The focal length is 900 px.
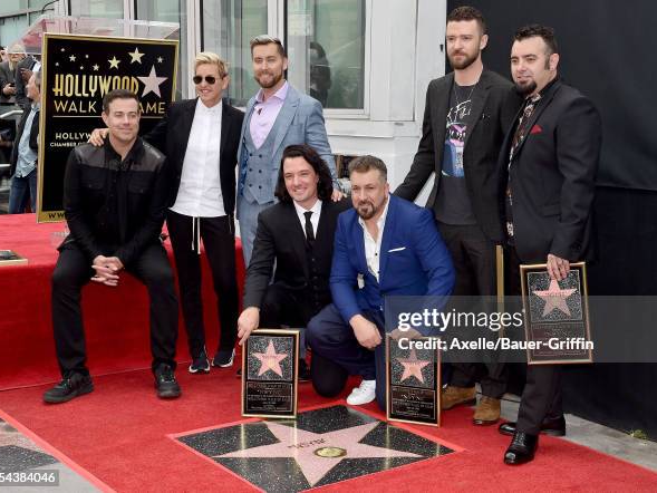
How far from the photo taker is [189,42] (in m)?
7.42

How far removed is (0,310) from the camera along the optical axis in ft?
15.1

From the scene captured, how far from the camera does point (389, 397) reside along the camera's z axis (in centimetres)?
418

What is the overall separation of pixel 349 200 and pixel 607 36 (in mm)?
1467

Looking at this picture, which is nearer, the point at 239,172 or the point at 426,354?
the point at 426,354

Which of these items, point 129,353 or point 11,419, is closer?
point 11,419

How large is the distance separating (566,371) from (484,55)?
5.53 feet

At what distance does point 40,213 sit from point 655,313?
355cm

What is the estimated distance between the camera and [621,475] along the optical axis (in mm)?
3573

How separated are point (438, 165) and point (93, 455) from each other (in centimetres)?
202

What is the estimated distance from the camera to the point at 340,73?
591cm

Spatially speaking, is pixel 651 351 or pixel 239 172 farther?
pixel 239 172

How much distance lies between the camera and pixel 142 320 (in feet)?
16.8

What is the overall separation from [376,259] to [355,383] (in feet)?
2.84

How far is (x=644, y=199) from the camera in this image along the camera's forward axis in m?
4.06

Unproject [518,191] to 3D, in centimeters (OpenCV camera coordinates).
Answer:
(79, -23, 373)

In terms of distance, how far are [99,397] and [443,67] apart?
265cm

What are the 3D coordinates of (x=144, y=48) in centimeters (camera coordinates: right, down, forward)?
(-111, -120, 542)

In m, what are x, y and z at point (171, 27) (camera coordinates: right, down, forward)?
(-1.02, -1.42, 5.79)

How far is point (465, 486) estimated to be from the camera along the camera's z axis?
3.41 m

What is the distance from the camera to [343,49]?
587 cm
